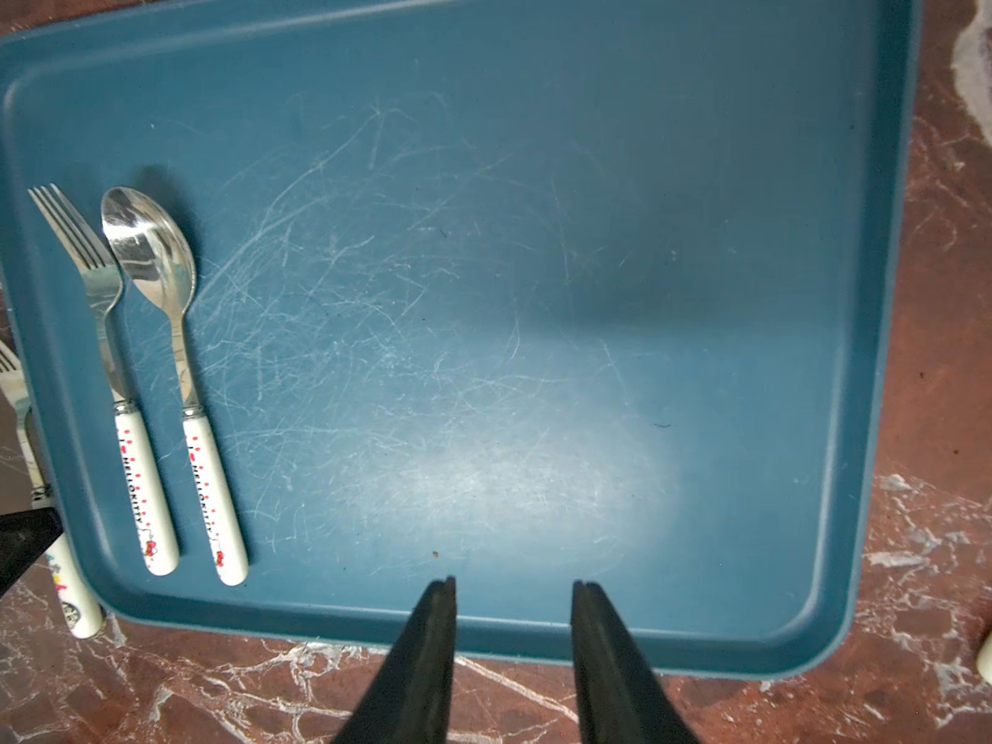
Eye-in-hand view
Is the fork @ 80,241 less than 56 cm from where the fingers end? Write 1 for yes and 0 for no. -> 1
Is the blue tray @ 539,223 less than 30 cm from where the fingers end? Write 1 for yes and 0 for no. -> 1
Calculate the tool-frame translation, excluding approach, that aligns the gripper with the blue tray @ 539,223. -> right 1.0 cm, up 6.1 cm
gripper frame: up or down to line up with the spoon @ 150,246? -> up
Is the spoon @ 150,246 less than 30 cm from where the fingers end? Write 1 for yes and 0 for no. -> 1
